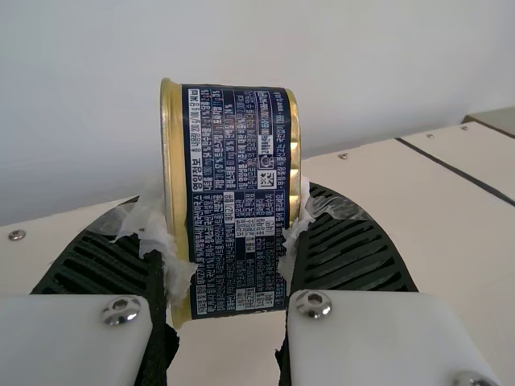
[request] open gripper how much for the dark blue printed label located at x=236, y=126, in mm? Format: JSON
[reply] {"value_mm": 34}
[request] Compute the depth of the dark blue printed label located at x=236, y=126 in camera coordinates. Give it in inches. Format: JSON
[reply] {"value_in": 4.1}
